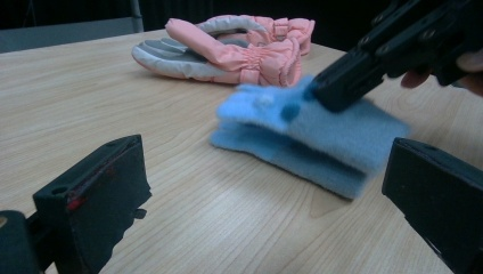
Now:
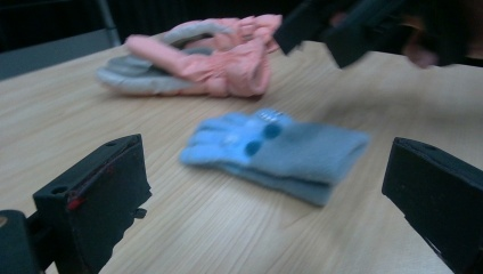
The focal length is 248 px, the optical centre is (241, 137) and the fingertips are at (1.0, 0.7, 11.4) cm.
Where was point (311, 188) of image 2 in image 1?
[344, 179]
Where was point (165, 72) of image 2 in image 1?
[200, 58]
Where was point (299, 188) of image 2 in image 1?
[331, 179]
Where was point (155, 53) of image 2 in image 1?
[193, 37]
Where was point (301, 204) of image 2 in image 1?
[331, 197]
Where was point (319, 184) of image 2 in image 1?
[355, 172]
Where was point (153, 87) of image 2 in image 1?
[186, 70]
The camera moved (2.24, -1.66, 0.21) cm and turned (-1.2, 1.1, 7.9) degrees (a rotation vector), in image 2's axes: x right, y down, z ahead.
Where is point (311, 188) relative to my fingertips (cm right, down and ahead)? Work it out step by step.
Match in image 1: (344, 179)
Lens distortion: small
Without the rotation = (344, 179) rotated by (1.2, -1.1, -7.9) degrees = (343, 159)
Shift in x = 343 - 311 = 32 px
Pixels from centre = 343 - 241 = 102 px
Depth = (focal length × move right - pixels from centre × move ahead) / shift = (248 × 2.24 - 102 × 0.21) / 32 = (555.52 - 21.42) / 32 = 534.1 / 32 = 16.7 cm
Right of the camera = (x - centre x) × depth / focal length = (311 - 241) × 16.7 / 248 = 4.7 cm
Down from the camera = (y - centre y) × depth / focal length = (188 - 137) × 16.7 / 248 = 3.4 cm
From the fingertips = (right, down, depth) - fingertips = (4.7, 3.4, 16.7) - (1.0, 0.7, 11.4) = (3.7, 2.7, 5.3) cm
Would closing now pinch that exact spot? no
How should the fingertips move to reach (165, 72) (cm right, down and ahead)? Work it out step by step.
Match in image 1: (200, 58)
Lens distortion: small
Without the rotation = (200, 58) rotated by (1.2, -1.1, -7.9) degrees = (184, 59)
Shift in x = 184 - 165 = 19 px
Pixels from centre = 184 - 241 = -57 px
Depth = (focal length × move right - pixels from centre × move ahead) / shift = (248 × 2.24 - (-57) × 0.21) / 19 = (555.52 - (-11.97)) / 19 = 567.49 / 19 = 29.9 cm
Right of the camera = (x - centre x) × depth / focal length = (165 - 241) × 29.9 / 248 = -9.2 cm
Down from the camera = (y - centre y) × depth / focal length = (72 - 137) × 29.9 / 248 = -7.8 cm
From the fingertips = (right, down, depth) - fingertips = (-9.2, -7.8, 29.9) - (1.0, 0.7, 11.4) = (-10.2, -8.5, 18.5) cm
Would closing now pinch that exact spot? no
